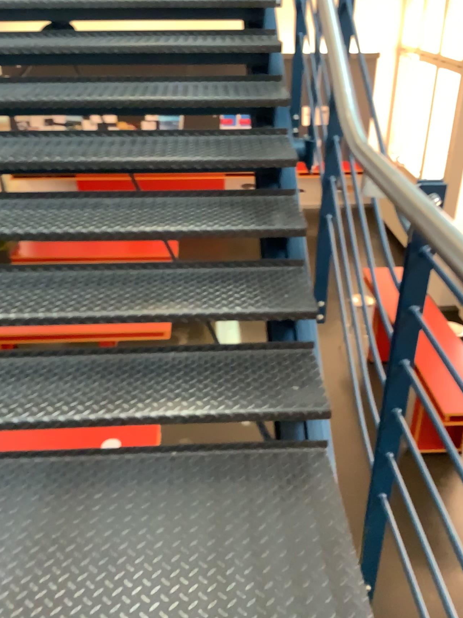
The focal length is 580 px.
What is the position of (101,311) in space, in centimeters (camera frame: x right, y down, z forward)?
(-42, 1, 187)

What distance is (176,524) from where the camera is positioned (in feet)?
5.17

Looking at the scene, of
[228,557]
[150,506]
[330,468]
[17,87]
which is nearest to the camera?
[228,557]

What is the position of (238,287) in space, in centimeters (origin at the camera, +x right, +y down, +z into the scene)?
(3, -8, 203)

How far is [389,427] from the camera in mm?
1339

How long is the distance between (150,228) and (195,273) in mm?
236

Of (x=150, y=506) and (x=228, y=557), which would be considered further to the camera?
(x=150, y=506)

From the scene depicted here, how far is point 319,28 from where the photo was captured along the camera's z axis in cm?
136

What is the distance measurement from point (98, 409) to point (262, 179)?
3.62ft

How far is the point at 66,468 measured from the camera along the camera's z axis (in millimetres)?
1744

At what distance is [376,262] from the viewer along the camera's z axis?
1398mm

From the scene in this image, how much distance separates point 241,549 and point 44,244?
1.26 m

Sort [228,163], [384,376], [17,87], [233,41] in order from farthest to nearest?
[233,41], [17,87], [228,163], [384,376]

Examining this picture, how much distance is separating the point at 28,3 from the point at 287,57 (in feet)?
4.31

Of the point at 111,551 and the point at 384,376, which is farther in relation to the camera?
the point at 111,551

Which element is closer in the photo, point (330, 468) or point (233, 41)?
point (330, 468)

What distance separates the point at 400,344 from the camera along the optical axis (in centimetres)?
124

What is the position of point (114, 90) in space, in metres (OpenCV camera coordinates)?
(-0.51, -0.96, 2.54)

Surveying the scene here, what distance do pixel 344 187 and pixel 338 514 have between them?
2.98 ft

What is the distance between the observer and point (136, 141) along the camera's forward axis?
7.83ft

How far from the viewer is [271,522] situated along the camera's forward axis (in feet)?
5.19

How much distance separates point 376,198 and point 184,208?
0.93m

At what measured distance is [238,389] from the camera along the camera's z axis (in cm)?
182
